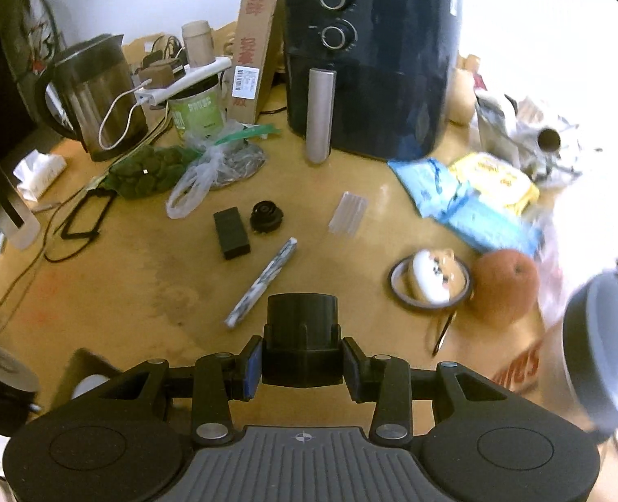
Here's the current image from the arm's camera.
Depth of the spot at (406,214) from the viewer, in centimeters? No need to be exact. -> 37 cm
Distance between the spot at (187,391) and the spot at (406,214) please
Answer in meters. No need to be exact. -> 0.34 m
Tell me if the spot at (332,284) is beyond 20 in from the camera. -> Nope
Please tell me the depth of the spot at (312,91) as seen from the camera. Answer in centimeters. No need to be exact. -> 34 cm
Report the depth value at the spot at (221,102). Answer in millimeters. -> 476 mm
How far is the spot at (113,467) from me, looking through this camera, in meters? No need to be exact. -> 0.04 m
